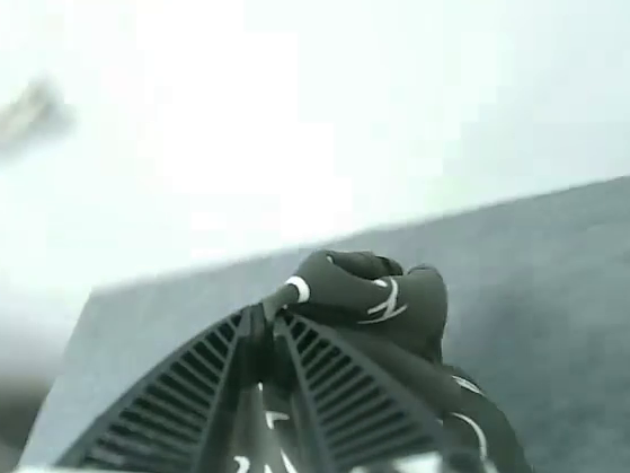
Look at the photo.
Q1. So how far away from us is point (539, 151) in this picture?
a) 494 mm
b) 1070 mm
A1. a

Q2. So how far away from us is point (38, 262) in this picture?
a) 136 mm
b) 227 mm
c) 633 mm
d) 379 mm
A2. c

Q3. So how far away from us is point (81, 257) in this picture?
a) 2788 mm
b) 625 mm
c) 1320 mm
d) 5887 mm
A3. b

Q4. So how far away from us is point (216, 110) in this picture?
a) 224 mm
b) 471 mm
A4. b

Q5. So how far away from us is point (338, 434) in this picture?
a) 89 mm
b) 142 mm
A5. a

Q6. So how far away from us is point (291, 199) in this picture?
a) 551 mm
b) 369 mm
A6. a

